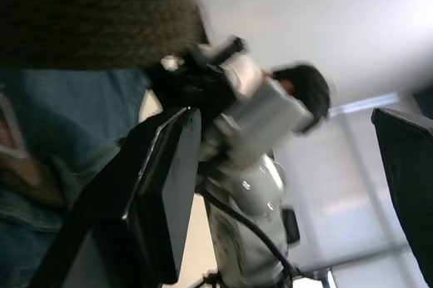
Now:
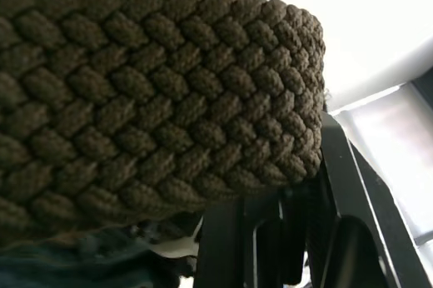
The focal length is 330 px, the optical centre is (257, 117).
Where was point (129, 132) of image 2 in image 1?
moved
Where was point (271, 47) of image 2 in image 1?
moved
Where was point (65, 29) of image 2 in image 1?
moved
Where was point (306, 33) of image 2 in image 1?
moved
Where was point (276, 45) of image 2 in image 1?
moved
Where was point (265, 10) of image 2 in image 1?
moved
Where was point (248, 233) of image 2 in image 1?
moved
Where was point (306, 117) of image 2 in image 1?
moved
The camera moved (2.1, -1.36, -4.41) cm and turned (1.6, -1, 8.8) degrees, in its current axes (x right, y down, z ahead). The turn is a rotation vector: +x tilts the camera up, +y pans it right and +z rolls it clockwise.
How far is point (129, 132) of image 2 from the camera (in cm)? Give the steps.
Same point in image 1: it moved, so can't triangulate
Depth: about 5.6 cm
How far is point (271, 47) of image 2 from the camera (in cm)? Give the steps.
Same point in image 1: it moved, so can't triangulate
Depth: about 6.1 cm
